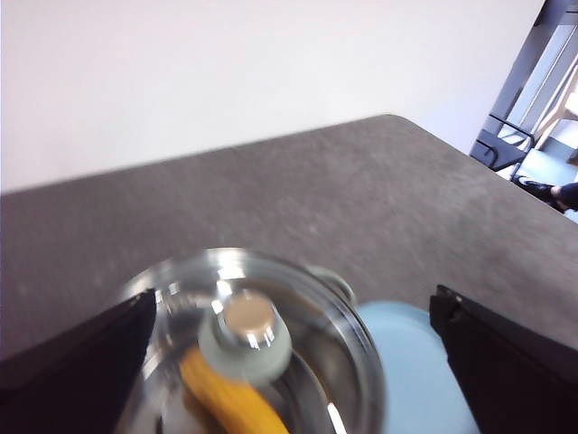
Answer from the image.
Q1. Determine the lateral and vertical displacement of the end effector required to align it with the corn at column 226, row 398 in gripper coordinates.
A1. 0.061 meters left, then 0.206 meters down

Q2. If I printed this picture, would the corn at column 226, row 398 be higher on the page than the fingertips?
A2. no

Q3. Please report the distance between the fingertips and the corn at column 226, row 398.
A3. approximately 0.275 meters

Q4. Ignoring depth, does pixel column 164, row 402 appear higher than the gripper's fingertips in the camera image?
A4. no

